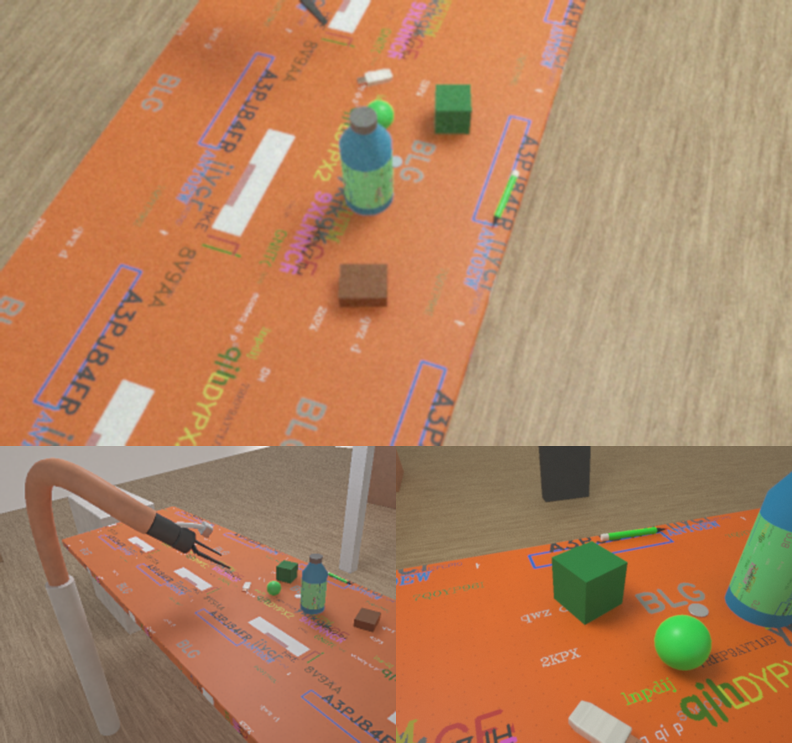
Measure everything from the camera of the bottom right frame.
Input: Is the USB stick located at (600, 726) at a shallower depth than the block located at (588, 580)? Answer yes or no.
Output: yes
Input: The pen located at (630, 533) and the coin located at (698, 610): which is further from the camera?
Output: the pen
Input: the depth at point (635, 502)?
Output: ~226.0 cm
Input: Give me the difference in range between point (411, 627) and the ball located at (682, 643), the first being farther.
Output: ~4.5 cm
